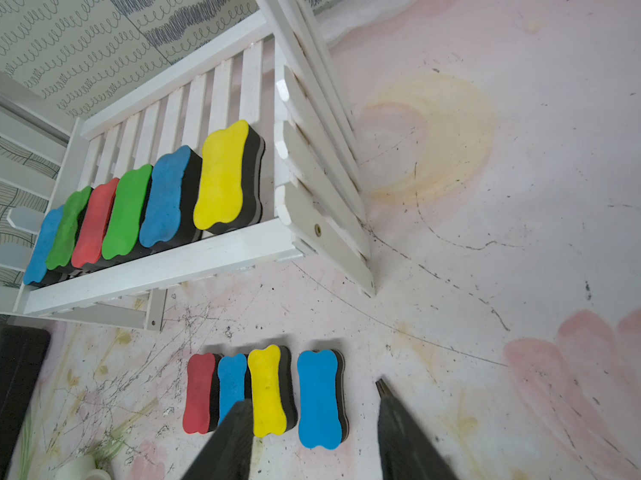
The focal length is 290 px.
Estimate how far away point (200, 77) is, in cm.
26.8
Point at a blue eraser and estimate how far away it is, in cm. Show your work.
Position in the image: (323, 424)
Edges: (300, 400), (342, 399)
Size in pixels = sqrt((342 - 300)^2 + (400 - 399)^2) = 42 px
True size: about 3.6 cm
Depth = focal length * true size / size in pixels = 290 * 3.6 / 42 = 24.9 cm
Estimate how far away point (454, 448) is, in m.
0.209
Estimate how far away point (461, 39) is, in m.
0.315
